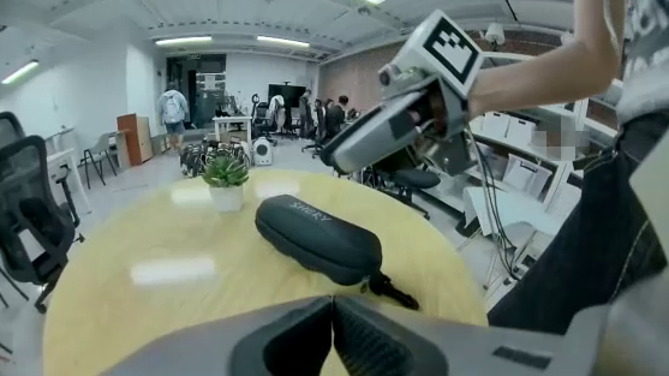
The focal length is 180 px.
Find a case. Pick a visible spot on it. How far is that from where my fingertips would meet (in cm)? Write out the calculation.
Where the fingertips would meet: at (342, 290), depth ≈ 11.0 cm
Case: at (317, 239), depth ≈ 16.1 cm
Forward = object depth − fingertip depth = 16.1 − 11.0 = 5.1 cm
Right of the fingertips ≈ -1.9 cm
Down from the fingertips ≈ -2.4 cm
Total distance = √(forward² + right² + down²) = √(5.1² + (-1.9)² + (-2.4)²) = 5.9 cm
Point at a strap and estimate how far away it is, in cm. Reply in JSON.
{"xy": [392, 291], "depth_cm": 17.4}
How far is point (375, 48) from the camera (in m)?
3.12
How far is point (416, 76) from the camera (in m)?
0.13
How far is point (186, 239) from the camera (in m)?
0.20
